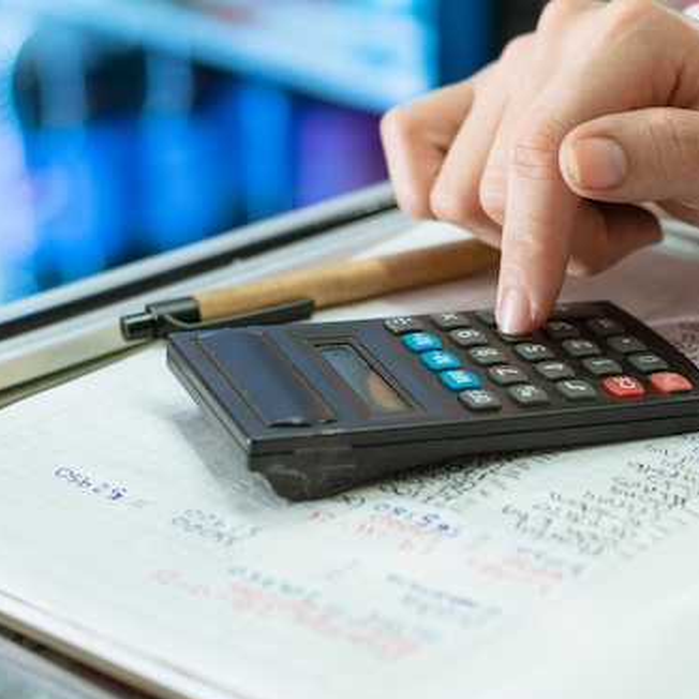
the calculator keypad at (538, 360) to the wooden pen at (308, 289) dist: 7.4 cm
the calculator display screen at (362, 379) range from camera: 45.2 cm
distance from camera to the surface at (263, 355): 45.4 cm
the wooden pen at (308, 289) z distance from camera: 51.9 cm
